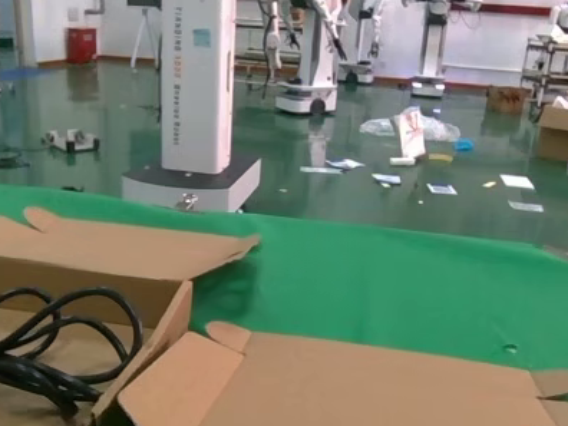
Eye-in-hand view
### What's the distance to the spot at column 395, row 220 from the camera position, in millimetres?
approximately 3112 millimetres

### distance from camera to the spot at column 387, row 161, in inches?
approximately 168.1 inches

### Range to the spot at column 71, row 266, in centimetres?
approximately 50.7 centimetres

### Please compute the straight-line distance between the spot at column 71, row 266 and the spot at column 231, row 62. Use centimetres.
approximately 226.6 centimetres

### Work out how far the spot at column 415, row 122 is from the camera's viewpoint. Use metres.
approximately 4.749 metres

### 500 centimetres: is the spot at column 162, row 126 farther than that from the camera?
no

